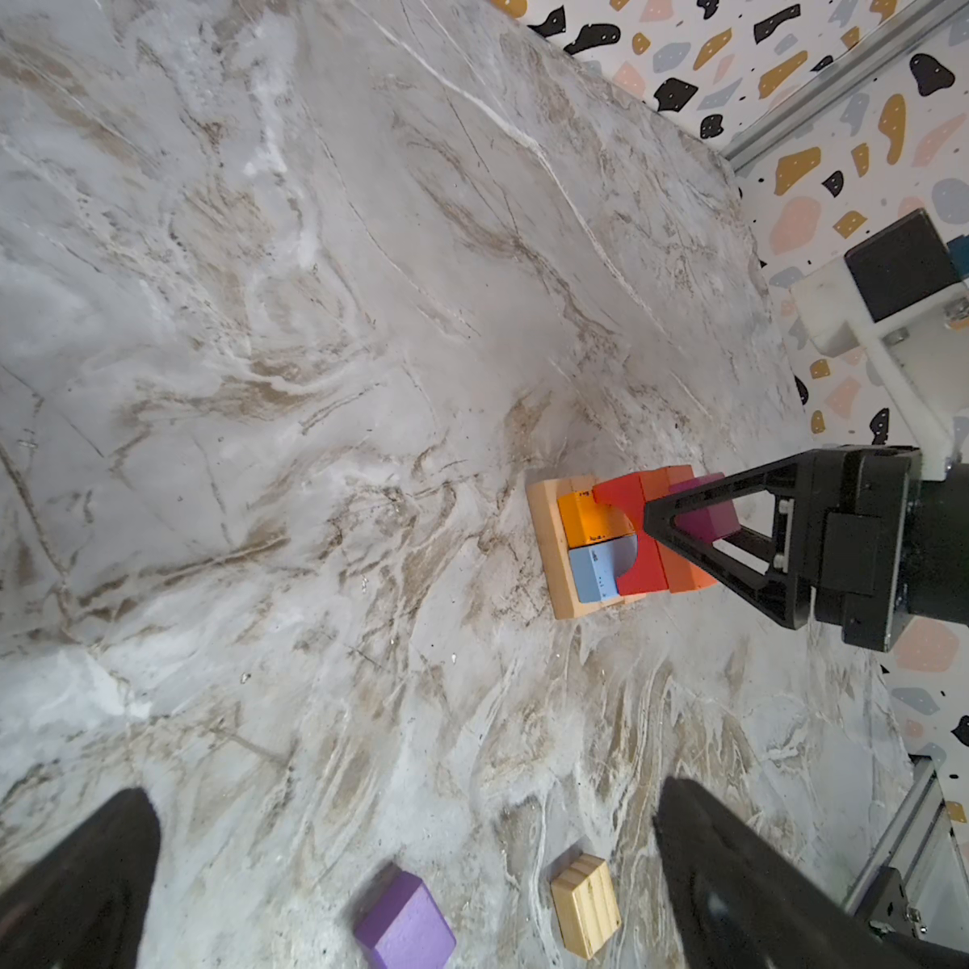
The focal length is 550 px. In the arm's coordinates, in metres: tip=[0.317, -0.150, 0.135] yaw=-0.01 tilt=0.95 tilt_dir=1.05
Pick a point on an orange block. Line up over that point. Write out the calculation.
Orange block: at (594, 522)
Going straight down, the gripper lands at: (201, 762)
Gap right in the picture ≈ 0.193 m
Gap up in the picture ≈ 0.108 m
Picture right, in the arm's axes = (cos(yaw), sin(yaw)) = (cos(-0.01), sin(-0.01)) = (1.000, -0.010)
Picture up, in the arm's axes = (-sin(yaw), cos(yaw)) = (0.010, 1.000)
Move = gap right · picture right + gap up · picture up = 0.193 · (1.000, -0.010) + 0.108 · (0.010, 1.000) = (0.194, 0.106) m
Target = tip + move = (0.317, -0.150) + (0.194, 0.106) = (0.511, -0.044) m
Length of the move = √(0.194² + 0.106²) = 0.221 m
Lined up before moving (within 0.02 m)? 0.221 ≥ 0.02, so no
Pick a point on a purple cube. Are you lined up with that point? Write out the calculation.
Purple cube: at (406, 937)
Going straight down, the gripper lands at: (201, 762)
Gap right in the picture ≈ 0.080 m
Gap up in the picture ≈ -0.060 m
Picture right, in the arm's axes = (cos(yaw), sin(yaw)) = (cos(-0.01), sin(-0.01)) = (1.000, -0.010)
Picture up, in the arm's axes = (-sin(yaw), cos(yaw)) = (0.010, 1.000)
Move = gap right · picture right + gap up · picture up = 0.080 · (1.000, -0.010) + (-0.060) · (0.010, 1.000) = (0.079, -0.061) m
Target = tip + move = (0.317, -0.150) + (0.079, -0.061) = (0.396, -0.211) m
Length of the move = √(0.079² + (-0.061)²) = 0.100 m
Lined up (within 0.02 m)? 0.100 ≥ 0.02, so no
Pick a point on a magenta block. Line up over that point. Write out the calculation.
Magenta block: at (713, 522)
Going straight down, the gripper lands at: (201, 762)
Gap right in the picture ≈ 0.210 m
Gap up in the picture ≈ 0.096 m
Picture right, in the arm's axes = (cos(yaw), sin(yaw)) = (cos(-0.01), sin(-0.01)) = (1.000, -0.010)
Picture up, in the arm's axes = (-sin(yaw), cos(yaw)) = (0.010, 1.000)
Move = gap right · picture right + gap up · picture up = 0.210 · (1.000, -0.010) + 0.096 · (0.010, 1.000) = (0.211, 0.094) m
Target = tip + move = (0.317, -0.150) + (0.211, 0.094) = (0.528, -0.056) m
Length of the move = √(0.211² + 0.094²) = 0.231 m
Lined up before moving (within 0.02 m)? 0.231 ≥ 0.02, so no
